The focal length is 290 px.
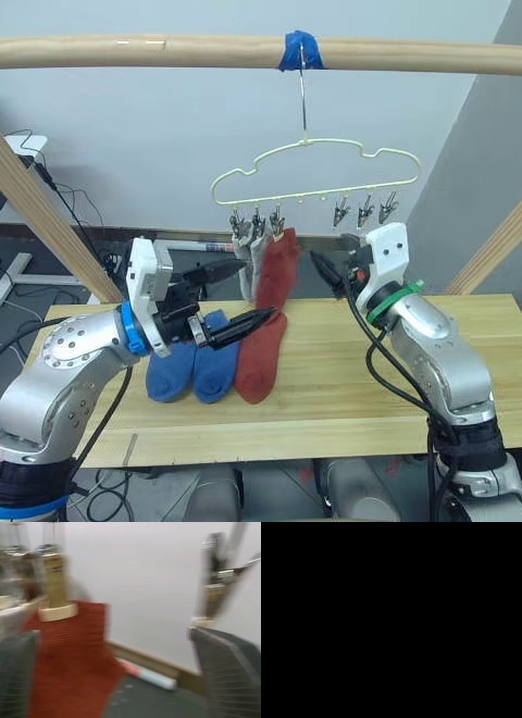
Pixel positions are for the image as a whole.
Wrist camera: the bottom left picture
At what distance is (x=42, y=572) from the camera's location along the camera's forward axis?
17.7 cm

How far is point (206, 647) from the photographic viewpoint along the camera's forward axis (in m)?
0.099

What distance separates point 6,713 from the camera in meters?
0.065

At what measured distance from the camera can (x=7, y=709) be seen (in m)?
0.066

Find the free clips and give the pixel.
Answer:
(220, 582)

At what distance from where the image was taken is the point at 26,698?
0.082 meters

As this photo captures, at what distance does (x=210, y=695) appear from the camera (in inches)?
3.72

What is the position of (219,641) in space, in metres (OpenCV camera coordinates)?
(0.026, 0.006, 0.091)

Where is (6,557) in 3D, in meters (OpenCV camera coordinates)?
(-0.087, -0.044, 0.189)

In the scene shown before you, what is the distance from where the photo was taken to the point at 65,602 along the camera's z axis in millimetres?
185

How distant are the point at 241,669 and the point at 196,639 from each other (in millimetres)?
30

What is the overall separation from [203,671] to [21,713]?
6.0 cm
